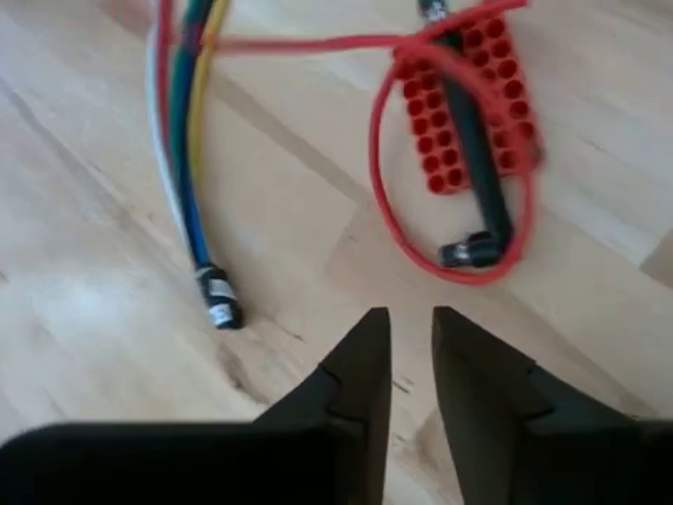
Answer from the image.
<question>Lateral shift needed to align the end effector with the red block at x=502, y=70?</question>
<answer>Right by 1.5 inches.</answer>
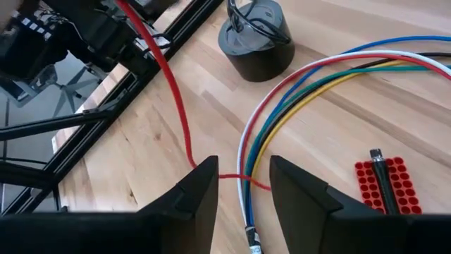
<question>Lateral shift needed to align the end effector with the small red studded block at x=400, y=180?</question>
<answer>Right by 6.6 inches.</answer>
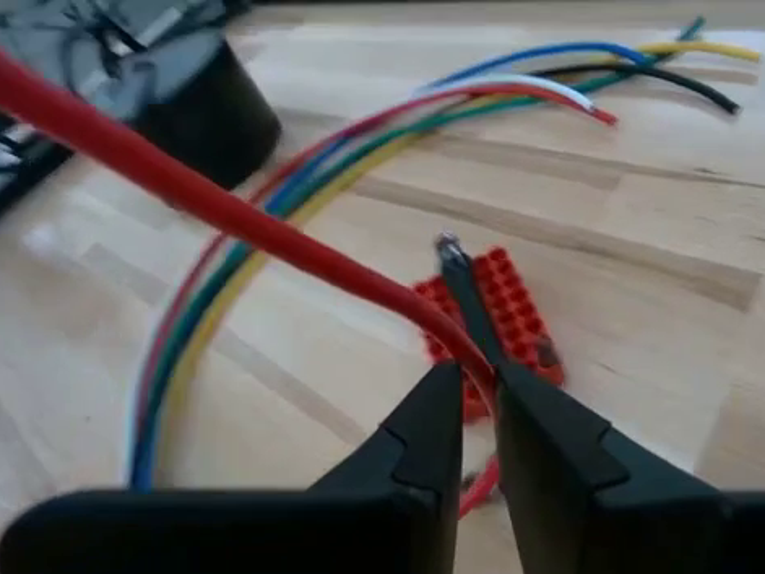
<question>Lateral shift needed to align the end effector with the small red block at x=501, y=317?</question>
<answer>Right by 0.6 inches.</answer>
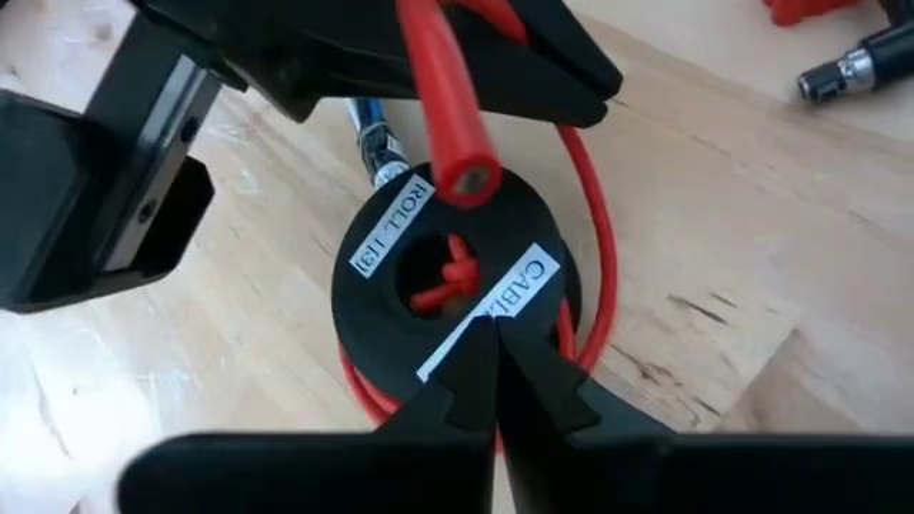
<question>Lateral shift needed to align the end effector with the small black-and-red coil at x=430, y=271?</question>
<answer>Left by 0.7 inches.</answer>
